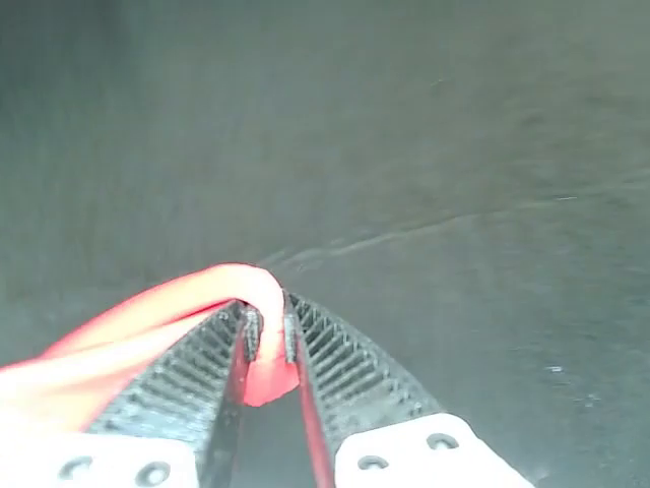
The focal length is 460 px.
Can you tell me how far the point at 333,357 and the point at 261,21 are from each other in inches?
9.78

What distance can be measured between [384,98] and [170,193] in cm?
15.1

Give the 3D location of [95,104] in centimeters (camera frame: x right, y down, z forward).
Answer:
(-15.4, -9.3, 31.1)

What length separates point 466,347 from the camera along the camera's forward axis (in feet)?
0.871

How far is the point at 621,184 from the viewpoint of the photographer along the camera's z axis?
0.814 feet

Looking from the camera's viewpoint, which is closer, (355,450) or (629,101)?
(355,450)

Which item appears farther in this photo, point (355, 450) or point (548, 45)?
point (548, 45)

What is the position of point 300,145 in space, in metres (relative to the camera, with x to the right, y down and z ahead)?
(-0.015, -0.060, 0.286)

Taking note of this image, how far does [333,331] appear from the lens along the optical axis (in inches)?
4.55

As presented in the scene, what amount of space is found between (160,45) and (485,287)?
25.4cm

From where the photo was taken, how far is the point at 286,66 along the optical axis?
28.5 cm

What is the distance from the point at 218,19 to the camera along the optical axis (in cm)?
29.1

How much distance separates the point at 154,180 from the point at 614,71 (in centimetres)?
28.0

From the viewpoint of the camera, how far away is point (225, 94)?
0.965 feet

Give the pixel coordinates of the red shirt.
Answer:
[152, 311]

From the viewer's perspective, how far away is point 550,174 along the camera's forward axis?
255 mm

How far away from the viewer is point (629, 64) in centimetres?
24.5
